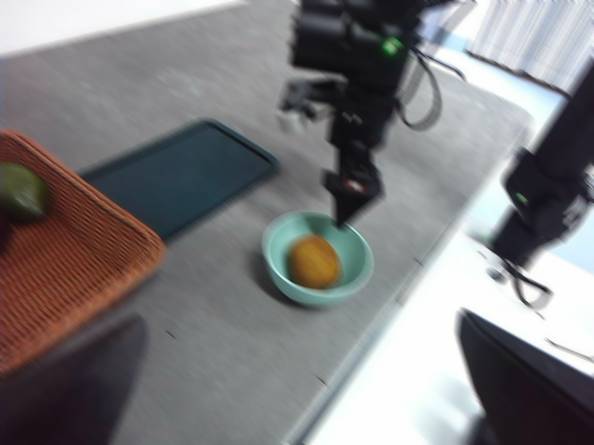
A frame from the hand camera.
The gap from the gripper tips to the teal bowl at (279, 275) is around 31.9 cm.
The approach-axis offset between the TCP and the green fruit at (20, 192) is 32.6 cm.
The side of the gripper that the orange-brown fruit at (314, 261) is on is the right.
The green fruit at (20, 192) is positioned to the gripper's left.
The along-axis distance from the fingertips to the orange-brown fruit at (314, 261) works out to 31.8 cm.
